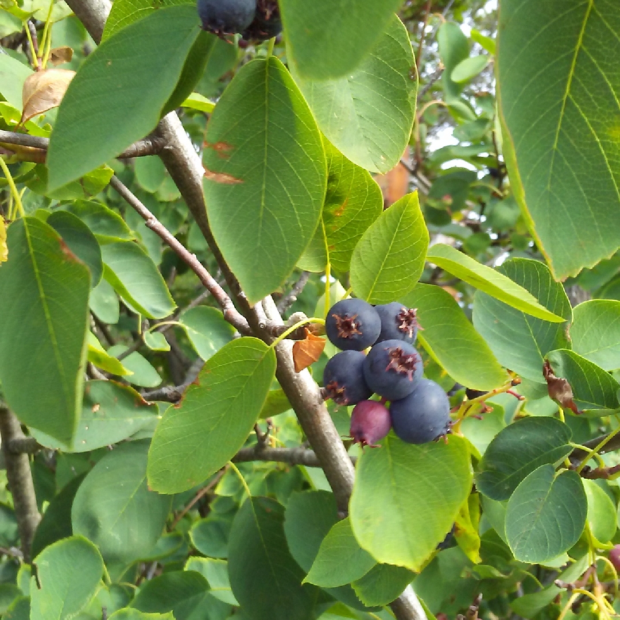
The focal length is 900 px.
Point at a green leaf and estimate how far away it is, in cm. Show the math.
Pixel: (263, 175)
Edges: (261, 298), (263, 60)
Size in the image = sqrt((263 - 261)**2 + (298 - 60)**2) = 238 px
Physical size ~ 4.0 cm
Distance from the camera = focal length * physical size / size in the image = 900 * 4.0 / 238 = 15.1 cm
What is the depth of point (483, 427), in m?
0.25
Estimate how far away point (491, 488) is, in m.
0.21
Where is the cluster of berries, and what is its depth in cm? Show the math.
Pixel: (382, 374)
Edges: (343, 300), (418, 442)
Size in the image = sqrt((418 - 343)**2 + (442 - 300)**2) = 161 px
Physical size ~ 3.2 cm
Distance from the camera = focal length * physical size / size in the image = 900 * 3.2 / 161 = 17.9 cm
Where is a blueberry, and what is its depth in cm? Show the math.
Pixel: (421, 413)
Edges: (400, 437), (442, 389)
Size in the image = sqrt((442 - 400)**2 + (437 - 389)**2) = 64 px
Physical size ~ 1.3 cm
Distance from the camera = focal length * physical size / size in the image = 900 * 1.3 / 64 = 18.3 cm
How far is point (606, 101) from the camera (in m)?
0.13
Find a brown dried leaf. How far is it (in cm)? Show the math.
Pixel: (44, 91)
Edges: (20, 121), (67, 69)
Size in the image = sqrt((67 - 20)**2 + (121 - 69)**2) = 70 px
Physical size ~ 1.5 cm
Distance from the camera = focal length * physical size / size in the image = 900 * 1.5 / 70 = 19.3 cm
